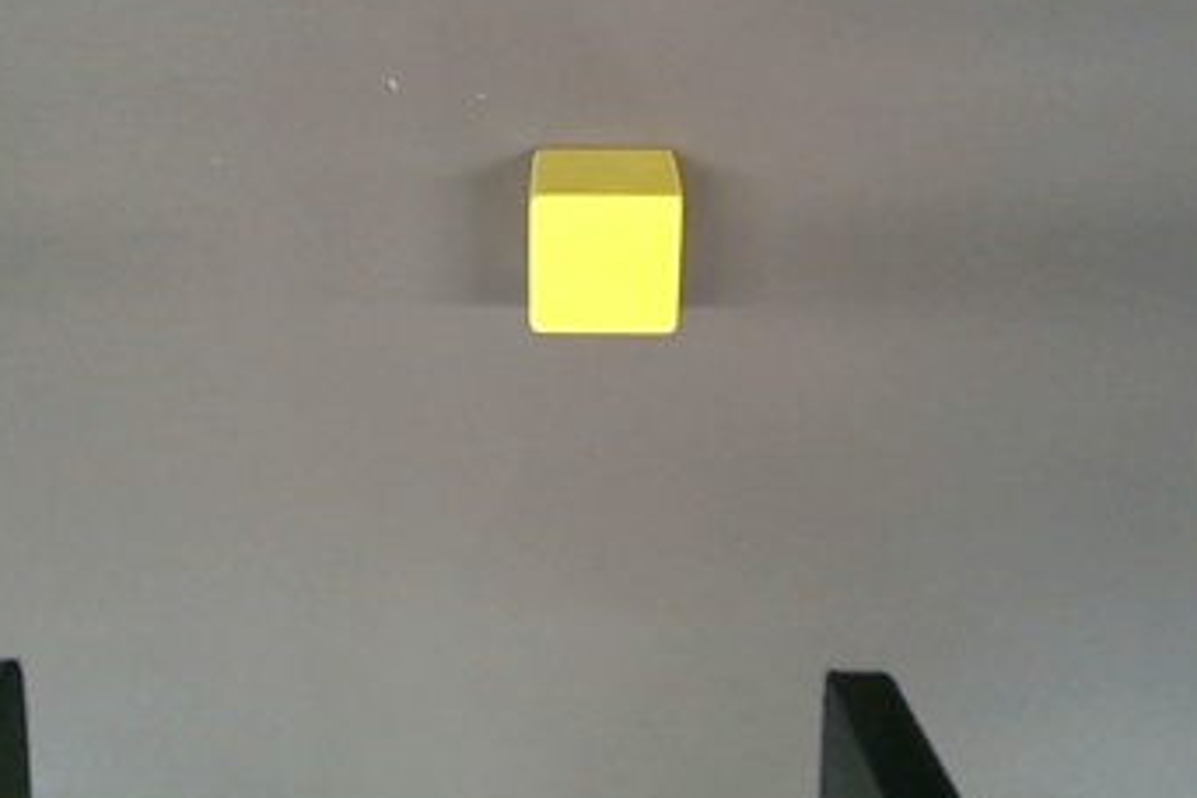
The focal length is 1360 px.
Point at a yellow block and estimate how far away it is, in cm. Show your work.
Location: (600, 204)
Edges: (605, 152), (605, 334)
Span in pixels = 334 − 152 = 182 px
True span ≈ 6.3 cm
Distance = focal length × true span ÷ span in pixels = 1360 × 6.3 ÷ 182 = 47.1 cm
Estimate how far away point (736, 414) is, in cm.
51.5
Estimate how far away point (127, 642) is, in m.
0.563
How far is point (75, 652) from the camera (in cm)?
56.5
